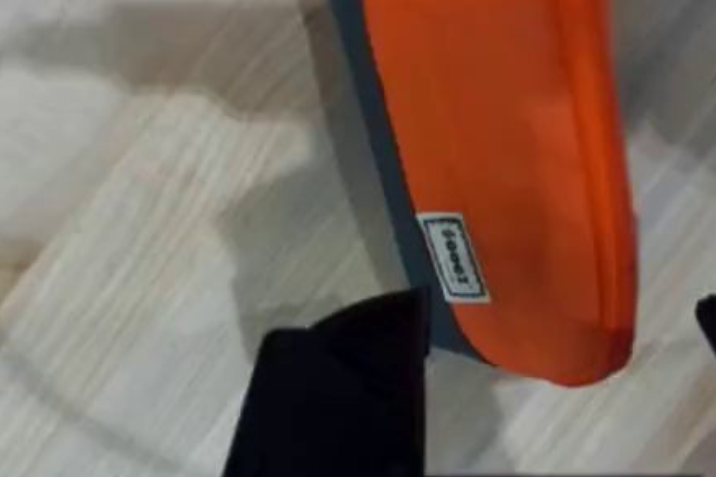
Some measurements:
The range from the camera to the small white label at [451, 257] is 22.1 cm.
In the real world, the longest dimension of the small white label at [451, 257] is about 3.8 cm.
